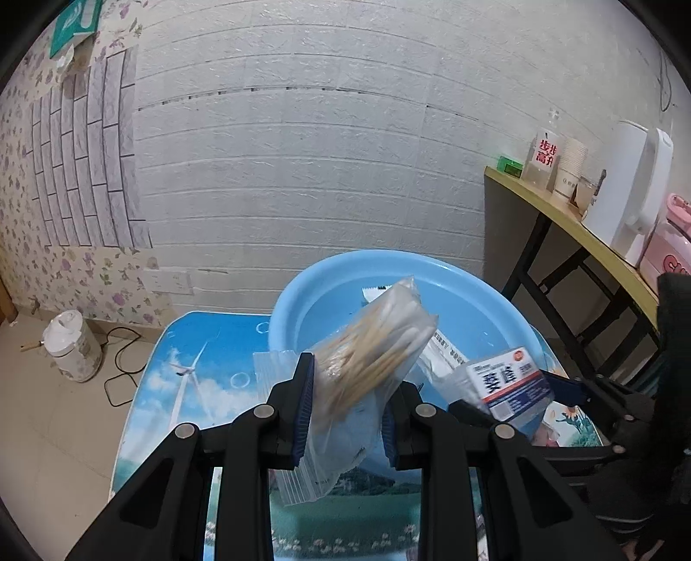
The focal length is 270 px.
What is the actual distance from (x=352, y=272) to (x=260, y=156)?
1.332ft

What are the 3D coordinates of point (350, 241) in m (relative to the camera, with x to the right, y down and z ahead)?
(0.013, -0.130, 0.674)

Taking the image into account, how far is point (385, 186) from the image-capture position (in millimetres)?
585

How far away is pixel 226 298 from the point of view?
76.2 centimetres

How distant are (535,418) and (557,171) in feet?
2.274

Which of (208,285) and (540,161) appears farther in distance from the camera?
(208,285)

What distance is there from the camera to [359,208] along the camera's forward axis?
61.6 cm

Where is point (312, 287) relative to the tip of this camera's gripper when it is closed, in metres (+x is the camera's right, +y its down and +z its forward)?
(-0.032, -0.040, 0.126)

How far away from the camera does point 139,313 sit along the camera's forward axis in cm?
78.1

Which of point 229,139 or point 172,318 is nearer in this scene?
point 229,139

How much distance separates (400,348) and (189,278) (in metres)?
0.788

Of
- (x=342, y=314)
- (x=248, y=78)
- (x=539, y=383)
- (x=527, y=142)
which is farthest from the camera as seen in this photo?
(x=527, y=142)

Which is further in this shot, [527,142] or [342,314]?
[527,142]

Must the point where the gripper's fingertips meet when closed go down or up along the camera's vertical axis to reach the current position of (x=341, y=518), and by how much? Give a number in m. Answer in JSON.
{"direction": "down", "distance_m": 0.149}

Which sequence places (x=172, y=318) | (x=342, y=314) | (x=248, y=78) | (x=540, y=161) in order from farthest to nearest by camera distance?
(x=172, y=318)
(x=540, y=161)
(x=248, y=78)
(x=342, y=314)

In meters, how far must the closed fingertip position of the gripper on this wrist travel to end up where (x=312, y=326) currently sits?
0.128

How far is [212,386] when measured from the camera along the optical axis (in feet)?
0.797

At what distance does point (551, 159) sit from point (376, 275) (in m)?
0.564

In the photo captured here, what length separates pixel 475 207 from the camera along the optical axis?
2.047ft

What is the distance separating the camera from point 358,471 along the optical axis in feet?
0.641

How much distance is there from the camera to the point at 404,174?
0.566 m

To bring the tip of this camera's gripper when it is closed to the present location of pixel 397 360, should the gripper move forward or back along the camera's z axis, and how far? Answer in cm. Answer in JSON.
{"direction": "back", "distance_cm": 4.6}

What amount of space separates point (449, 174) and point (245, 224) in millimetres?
519

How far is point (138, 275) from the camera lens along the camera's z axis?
2.222ft

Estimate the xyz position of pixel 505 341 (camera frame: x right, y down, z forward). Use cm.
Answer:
(17.4, 5.4, 24.7)

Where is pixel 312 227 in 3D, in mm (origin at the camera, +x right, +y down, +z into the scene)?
(-82, -161, 640)

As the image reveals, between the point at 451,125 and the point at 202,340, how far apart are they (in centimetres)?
63.9
